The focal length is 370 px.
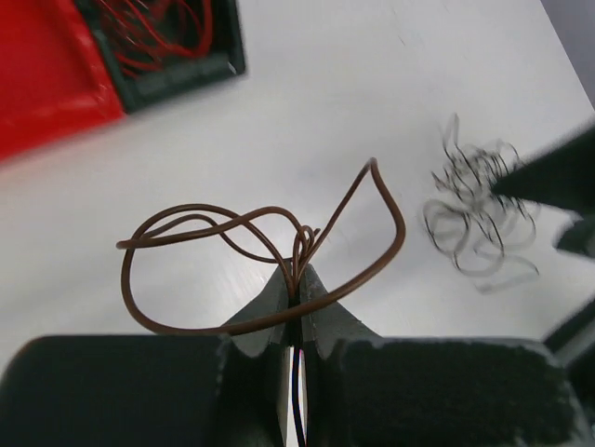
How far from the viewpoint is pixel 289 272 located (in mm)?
131

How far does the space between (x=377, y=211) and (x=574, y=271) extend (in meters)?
0.302

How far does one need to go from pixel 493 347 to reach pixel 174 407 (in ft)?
0.093

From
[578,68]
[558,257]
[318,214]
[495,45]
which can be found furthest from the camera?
[578,68]

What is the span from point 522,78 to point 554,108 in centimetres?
6.8

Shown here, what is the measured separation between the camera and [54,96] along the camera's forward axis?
1.031 feet

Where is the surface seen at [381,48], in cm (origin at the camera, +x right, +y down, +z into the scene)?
(10.0, -22.0, 44.2)

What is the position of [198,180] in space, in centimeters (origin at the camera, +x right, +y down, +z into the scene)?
(-9.6, -4.6, 34.3)

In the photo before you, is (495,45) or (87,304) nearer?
(87,304)

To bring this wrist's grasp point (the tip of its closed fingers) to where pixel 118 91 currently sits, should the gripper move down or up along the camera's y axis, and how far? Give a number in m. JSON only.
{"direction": "up", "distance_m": 0.127}

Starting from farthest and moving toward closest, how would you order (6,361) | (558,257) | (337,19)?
(558,257), (337,19), (6,361)

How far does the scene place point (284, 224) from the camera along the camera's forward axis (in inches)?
14.29

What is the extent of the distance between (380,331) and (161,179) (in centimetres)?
26.3

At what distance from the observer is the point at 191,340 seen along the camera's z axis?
0.111 ft

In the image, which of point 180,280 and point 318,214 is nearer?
point 180,280

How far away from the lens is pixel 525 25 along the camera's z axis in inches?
21.26

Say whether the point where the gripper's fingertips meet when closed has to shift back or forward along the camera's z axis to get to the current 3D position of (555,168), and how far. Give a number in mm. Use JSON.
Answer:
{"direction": "forward", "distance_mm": 69}

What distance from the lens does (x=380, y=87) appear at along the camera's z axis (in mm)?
431

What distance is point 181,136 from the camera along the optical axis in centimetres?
34.5

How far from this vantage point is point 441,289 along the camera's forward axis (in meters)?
0.409

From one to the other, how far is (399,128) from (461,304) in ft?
0.704

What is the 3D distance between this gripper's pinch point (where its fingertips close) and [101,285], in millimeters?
226

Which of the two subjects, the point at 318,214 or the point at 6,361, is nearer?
the point at 6,361

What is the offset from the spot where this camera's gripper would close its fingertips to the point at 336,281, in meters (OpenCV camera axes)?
(0.038, 0.036, 0.221)

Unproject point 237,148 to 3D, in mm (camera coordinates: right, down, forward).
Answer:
(-62, -80, 360)

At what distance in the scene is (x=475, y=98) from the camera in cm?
47.8

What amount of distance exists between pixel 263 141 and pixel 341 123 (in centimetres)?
9.4
